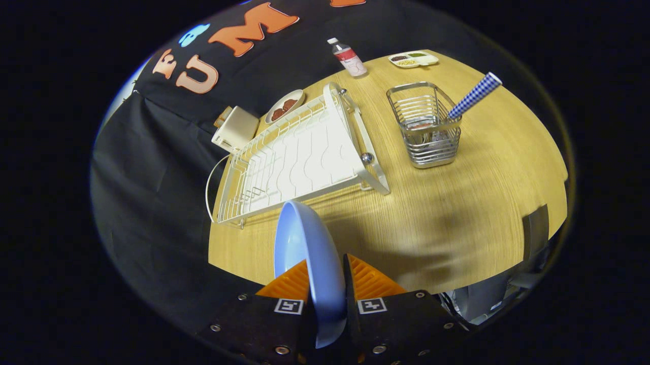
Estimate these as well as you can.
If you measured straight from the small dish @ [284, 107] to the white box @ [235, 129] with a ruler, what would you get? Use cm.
21.5 centimetres
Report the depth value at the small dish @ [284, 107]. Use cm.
52.4 centimetres
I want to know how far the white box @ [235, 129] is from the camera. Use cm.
53.2 centimetres
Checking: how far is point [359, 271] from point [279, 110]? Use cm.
63.3 centimetres
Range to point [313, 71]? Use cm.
50.1 centimetres
